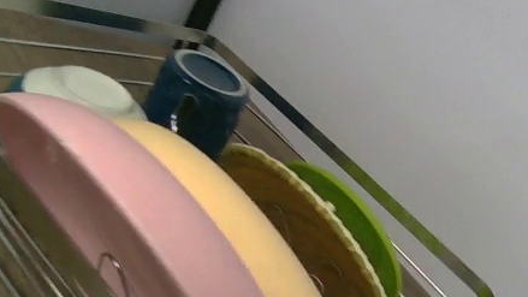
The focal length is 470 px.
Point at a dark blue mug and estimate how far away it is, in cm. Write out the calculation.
Position in the image: (196, 99)
Endpoints: (157, 77), (237, 121)
Size in the image = √((237 − 157)² + (121 − 77)²) = 91 px
Real size ≈ 8.0 cm
Distance from the camera = focal length × real size ÷ size in the image = 470 × 8.0 ÷ 91 = 41.3 cm
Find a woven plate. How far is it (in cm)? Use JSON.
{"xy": [316, 235], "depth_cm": 28.2}
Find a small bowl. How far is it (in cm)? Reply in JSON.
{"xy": [78, 84], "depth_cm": 33.7}
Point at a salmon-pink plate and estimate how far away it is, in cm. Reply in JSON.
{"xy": [105, 189], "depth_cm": 12.7}
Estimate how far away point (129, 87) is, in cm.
56.7
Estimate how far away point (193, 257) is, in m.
0.128
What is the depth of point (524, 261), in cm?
52.3
